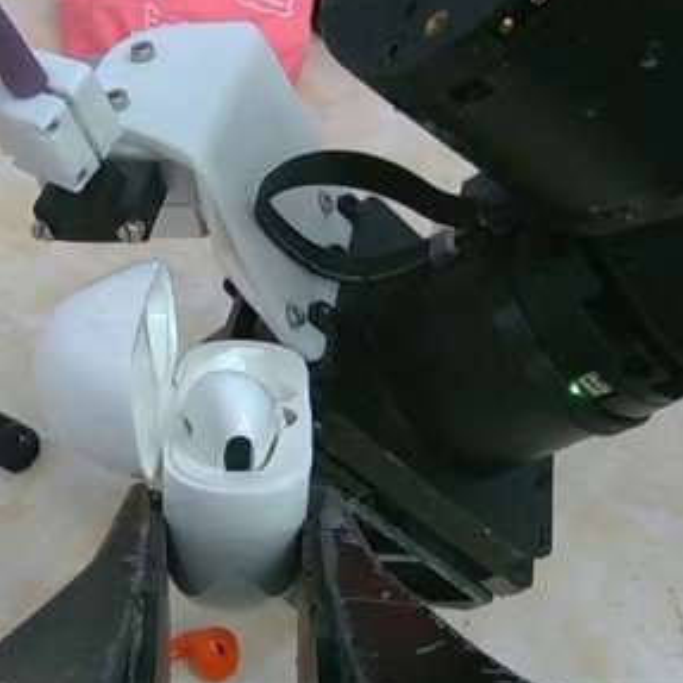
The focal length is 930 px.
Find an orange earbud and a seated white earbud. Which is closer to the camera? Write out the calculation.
Orange earbud: pixel (212, 650), depth ≈ 28.1 cm
Seated white earbud: pixel (234, 420), depth ≈ 12.3 cm
Depths: 12.3 < 28.1
Closer: seated white earbud
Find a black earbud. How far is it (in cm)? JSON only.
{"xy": [17, 443], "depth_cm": 31.3}
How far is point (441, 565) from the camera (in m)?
0.23
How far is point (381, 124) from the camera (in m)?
0.49
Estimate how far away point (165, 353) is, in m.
0.13
